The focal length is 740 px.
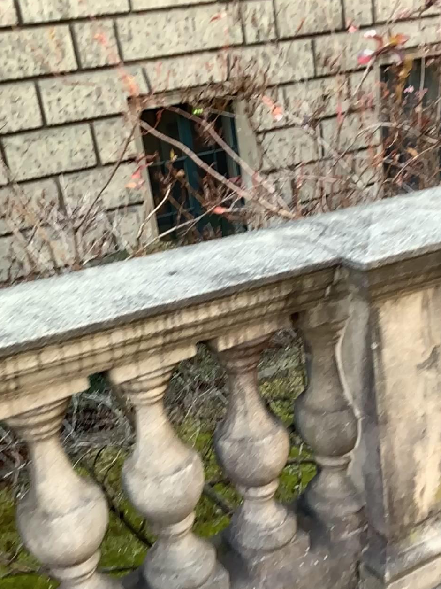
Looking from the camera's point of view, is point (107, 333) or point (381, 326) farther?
point (381, 326)

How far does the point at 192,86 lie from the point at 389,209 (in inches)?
32.7

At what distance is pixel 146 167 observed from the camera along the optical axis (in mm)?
2391

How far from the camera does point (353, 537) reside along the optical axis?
6.71 feet

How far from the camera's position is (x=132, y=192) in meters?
2.29

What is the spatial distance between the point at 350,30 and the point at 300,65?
289 millimetres

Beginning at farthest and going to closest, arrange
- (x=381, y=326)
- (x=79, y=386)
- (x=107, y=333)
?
(x=381, y=326), (x=79, y=386), (x=107, y=333)

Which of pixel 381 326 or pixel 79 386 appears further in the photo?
pixel 381 326

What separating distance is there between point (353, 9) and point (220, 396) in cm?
184

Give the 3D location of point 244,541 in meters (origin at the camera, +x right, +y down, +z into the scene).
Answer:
(0.06, 0.65, 1.94)

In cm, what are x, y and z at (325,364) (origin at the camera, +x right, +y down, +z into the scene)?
(28, 19, 194)

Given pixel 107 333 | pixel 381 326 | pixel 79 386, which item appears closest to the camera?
pixel 107 333

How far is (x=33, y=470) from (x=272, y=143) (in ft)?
5.23

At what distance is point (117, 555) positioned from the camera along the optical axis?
7.00 ft

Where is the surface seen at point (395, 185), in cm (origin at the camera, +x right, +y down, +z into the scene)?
(54, -34, 229)

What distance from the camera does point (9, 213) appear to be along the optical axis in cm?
222

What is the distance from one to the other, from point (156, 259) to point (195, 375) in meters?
0.93

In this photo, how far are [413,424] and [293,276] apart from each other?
0.63 metres

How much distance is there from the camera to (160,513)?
177cm

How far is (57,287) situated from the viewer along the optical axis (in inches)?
64.3

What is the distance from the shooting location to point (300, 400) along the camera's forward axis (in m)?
2.02

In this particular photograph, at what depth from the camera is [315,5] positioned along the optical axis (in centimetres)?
321

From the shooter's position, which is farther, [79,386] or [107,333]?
[79,386]
